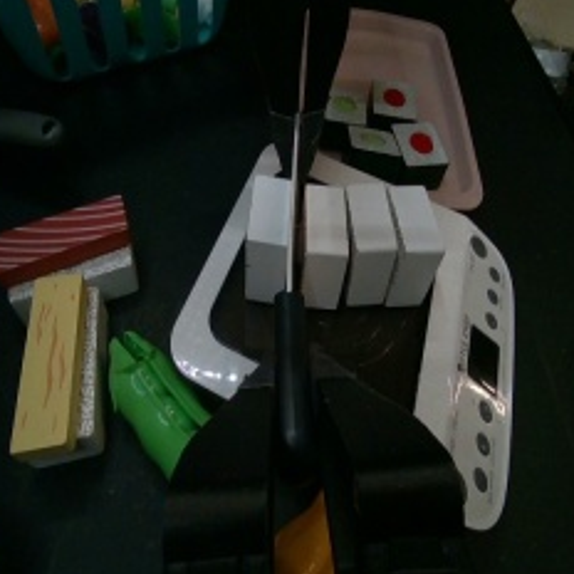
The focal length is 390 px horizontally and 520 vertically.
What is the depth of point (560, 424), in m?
0.218
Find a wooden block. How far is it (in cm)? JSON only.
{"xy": [48, 406], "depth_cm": 16.8}
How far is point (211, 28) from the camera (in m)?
0.329
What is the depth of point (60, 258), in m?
0.203
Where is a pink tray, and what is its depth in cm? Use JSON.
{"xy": [384, 45], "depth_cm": 36.6}
